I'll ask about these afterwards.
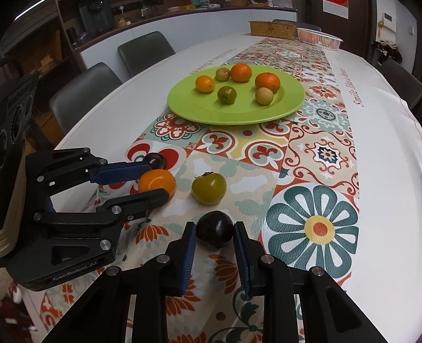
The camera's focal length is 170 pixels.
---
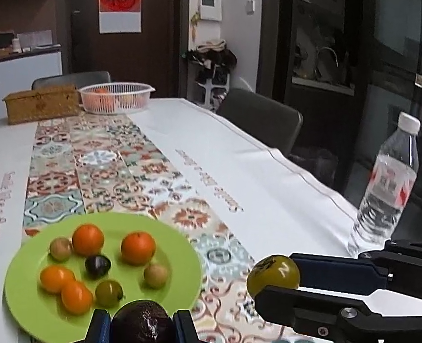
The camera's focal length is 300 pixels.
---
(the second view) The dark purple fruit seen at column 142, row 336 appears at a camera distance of 3.7 inches.
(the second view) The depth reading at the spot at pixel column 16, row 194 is 17.7 inches.
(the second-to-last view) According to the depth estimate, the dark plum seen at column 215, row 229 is 4.4 inches from the camera.
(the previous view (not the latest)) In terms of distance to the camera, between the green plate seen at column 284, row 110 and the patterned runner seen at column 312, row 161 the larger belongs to the green plate.
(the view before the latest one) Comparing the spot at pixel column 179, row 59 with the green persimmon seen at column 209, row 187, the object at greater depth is the spot at pixel column 179, row 59.
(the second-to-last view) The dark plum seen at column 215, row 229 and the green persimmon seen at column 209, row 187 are 1.4 inches apart.
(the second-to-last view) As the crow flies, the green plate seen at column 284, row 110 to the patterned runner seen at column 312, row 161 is 2.8 inches.
